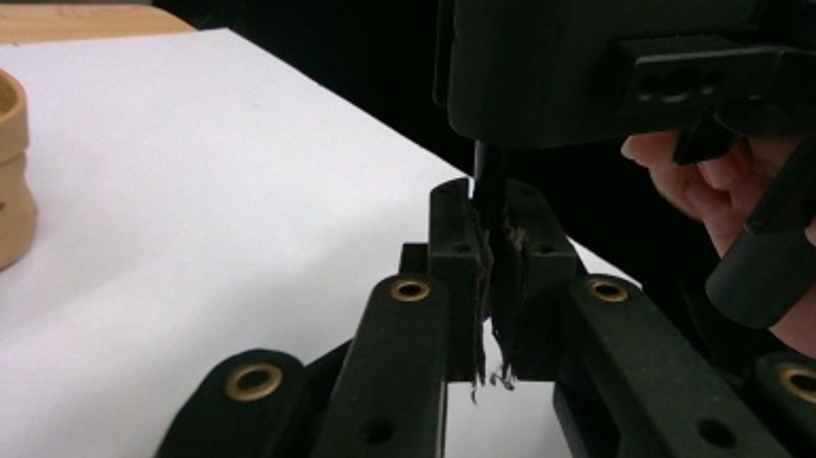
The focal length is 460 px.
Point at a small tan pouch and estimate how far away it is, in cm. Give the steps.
Location: (13, 204)
Edges: (13, 79), (13, 261)
Size in the image = 261 − 79 = 182 px
Actual size ≈ 7.9 cm
Distance from the camera = focal length × actual size ÷ size in the image = 460 × 7.9 ÷ 182 = 20.0 cm
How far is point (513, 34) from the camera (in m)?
0.056
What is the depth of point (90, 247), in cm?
22.7
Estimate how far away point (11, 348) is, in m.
0.178
